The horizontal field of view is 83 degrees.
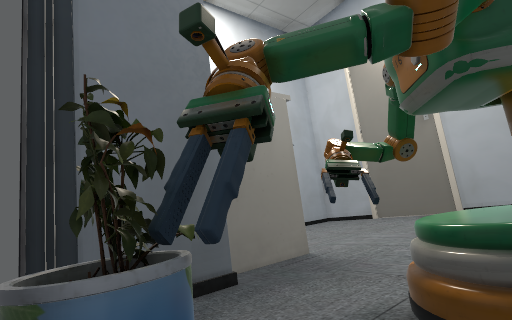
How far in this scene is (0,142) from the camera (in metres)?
0.274

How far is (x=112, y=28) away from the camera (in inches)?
39.73

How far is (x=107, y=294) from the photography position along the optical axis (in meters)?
0.140

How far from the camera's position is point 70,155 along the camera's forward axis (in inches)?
33.41

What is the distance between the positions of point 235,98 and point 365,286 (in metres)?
0.813

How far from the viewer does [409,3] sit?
29.6 centimetres

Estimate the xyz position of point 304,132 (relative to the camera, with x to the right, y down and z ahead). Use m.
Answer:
(0.655, -0.372, 3.905)

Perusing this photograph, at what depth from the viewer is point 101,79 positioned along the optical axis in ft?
3.117

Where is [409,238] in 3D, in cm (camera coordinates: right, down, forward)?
(85.9, 43.9, 161.7)

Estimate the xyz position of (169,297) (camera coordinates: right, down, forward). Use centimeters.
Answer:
(-4.8, 7.7, 16.1)

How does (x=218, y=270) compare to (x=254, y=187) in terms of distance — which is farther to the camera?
(x=254, y=187)

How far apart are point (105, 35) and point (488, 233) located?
3.791ft

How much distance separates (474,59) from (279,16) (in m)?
3.740

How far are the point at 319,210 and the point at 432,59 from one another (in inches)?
133.49

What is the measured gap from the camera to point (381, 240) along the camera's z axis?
5.493ft

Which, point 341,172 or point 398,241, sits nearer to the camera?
point 341,172

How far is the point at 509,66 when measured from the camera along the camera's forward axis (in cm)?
45.5

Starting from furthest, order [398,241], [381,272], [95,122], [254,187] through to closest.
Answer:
1. [398,241]
2. [254,187]
3. [381,272]
4. [95,122]

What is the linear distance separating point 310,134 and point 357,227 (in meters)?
1.700

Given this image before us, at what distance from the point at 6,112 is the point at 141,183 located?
0.637m

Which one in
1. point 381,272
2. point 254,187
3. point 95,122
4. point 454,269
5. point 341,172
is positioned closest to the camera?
point 95,122

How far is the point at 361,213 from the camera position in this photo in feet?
11.262

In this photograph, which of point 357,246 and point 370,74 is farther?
point 370,74
